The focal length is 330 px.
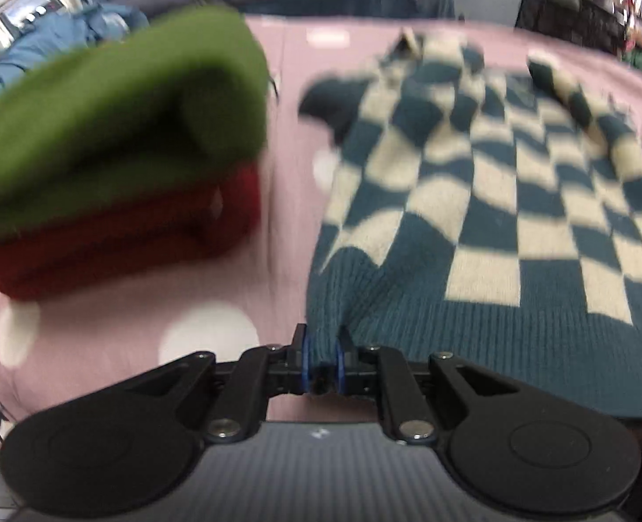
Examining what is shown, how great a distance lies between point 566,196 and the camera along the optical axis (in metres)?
0.244

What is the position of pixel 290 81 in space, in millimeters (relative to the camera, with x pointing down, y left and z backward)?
(-223, 37, -364)

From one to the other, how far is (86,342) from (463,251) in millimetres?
290

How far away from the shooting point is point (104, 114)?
0.385 feet

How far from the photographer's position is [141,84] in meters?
0.117

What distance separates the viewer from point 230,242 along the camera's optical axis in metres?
0.219

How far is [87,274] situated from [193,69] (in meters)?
0.167

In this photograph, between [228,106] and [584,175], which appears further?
[584,175]

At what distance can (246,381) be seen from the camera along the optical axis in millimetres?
78

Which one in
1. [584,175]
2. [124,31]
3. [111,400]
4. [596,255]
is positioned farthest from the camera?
[124,31]

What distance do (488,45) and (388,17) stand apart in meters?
0.468

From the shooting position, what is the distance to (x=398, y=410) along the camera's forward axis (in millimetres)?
68

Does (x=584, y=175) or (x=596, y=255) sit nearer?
(x=596, y=255)

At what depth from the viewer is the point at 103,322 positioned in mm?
205

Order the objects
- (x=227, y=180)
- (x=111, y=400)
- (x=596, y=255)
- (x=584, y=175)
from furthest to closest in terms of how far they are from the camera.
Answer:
(x=584, y=175) > (x=596, y=255) > (x=227, y=180) > (x=111, y=400)

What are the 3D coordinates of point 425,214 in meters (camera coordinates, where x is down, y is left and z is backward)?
(-0.034, -0.077, -0.231)

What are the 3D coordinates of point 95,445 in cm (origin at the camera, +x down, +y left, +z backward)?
(3.8, 4.6, -4.7)

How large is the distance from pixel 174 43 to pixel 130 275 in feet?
0.554

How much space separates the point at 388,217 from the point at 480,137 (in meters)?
0.153

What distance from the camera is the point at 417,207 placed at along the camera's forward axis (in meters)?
0.234

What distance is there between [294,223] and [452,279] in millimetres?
124

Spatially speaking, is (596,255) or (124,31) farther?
(124,31)

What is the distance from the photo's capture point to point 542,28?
733 mm
